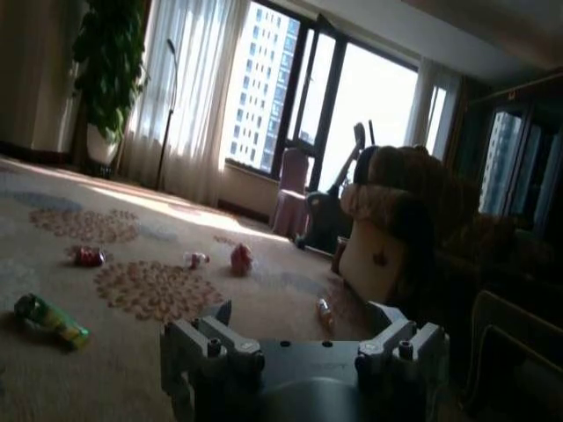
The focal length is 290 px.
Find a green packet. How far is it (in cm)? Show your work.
Position in the image: (51, 318)
Opposite edges: (17, 300), (86, 341)
Apparent span = √((86 - 17)² + (341 - 300)²) = 80 px
Actual span ≈ 25.3 cm
Depth = focal length · actual span / apparent span = 290 · 25.3 / 80 = 91.7 cm
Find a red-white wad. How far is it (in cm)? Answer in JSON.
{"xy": [241, 258], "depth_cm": 186.4}
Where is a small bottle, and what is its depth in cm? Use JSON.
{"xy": [195, 259], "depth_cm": 169.2}
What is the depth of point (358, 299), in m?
2.19
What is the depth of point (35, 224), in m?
1.53
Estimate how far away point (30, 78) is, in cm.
272.4
